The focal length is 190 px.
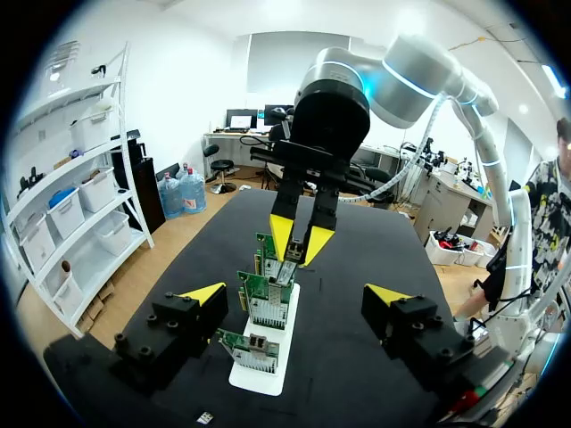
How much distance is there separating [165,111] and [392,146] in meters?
3.152

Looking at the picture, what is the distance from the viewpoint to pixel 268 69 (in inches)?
93.91

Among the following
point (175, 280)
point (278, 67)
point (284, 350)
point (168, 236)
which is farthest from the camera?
point (278, 67)

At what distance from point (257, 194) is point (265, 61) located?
118.58 inches

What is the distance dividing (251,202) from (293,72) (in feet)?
9.338

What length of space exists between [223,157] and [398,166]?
2.854 m

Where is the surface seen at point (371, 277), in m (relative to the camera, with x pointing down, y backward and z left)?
(0.141, -0.401, -0.182)

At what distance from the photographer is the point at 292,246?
17.5cm

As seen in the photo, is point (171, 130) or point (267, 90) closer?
point (171, 130)

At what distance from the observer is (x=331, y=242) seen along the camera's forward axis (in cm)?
50.1

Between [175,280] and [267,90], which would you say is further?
[267,90]

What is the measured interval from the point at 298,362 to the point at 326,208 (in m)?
0.244

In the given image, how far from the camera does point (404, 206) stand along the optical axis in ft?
8.307

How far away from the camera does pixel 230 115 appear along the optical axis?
9.043 feet

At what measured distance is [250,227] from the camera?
0.527 m

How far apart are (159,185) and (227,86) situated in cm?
216.4

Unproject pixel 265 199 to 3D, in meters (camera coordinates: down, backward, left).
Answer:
(-0.068, -0.677, 0.105)

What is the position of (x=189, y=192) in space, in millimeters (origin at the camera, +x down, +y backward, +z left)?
(-274, -1756, 1107)

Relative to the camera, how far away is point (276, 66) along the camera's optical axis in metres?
2.330

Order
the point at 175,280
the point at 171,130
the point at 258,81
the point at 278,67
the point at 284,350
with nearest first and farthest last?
the point at 284,350, the point at 175,280, the point at 171,130, the point at 278,67, the point at 258,81

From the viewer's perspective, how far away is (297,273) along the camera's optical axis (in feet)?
1.319

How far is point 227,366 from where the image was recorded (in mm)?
210

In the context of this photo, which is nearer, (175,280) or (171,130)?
(175,280)
